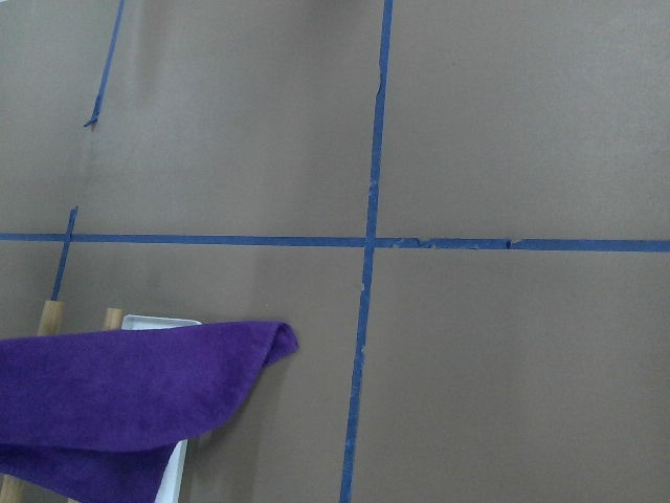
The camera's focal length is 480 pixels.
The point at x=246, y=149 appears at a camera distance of 55.9 centimeters.
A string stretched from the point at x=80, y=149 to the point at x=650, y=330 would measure 68.4 centimeters.
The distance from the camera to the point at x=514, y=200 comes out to 44.0 centimeters.
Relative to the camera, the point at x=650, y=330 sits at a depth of 38.0 centimeters.
